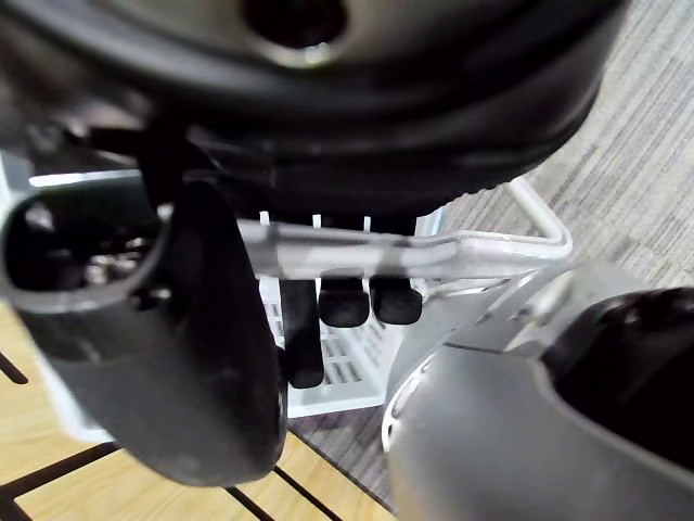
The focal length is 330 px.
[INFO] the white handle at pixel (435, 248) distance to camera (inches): 4
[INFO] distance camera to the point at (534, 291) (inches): 5
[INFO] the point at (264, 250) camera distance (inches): 3
